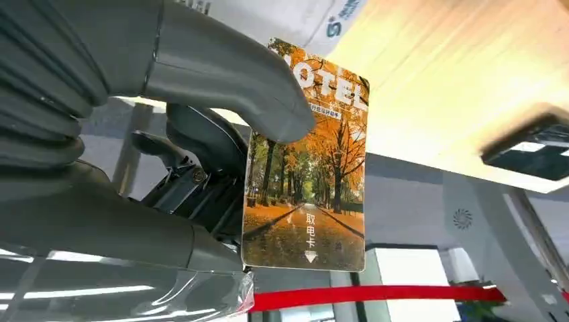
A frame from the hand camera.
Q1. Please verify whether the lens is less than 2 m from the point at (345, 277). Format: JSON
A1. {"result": false}

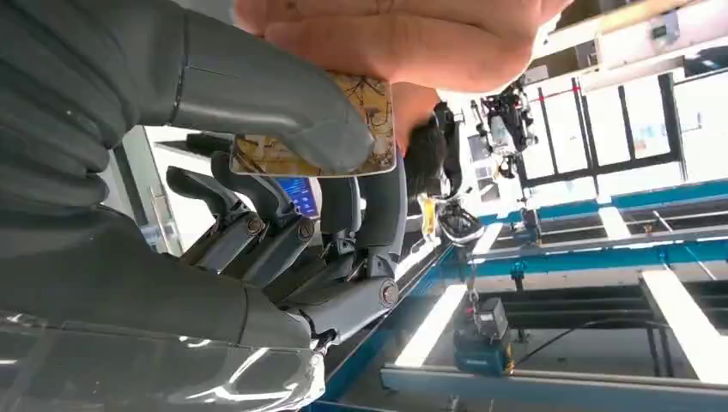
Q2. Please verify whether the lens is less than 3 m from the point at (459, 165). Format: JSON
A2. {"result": true}

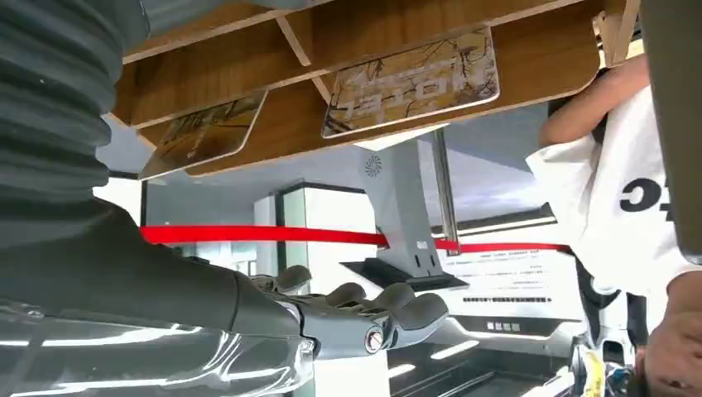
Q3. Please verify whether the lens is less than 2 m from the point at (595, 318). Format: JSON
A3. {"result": true}

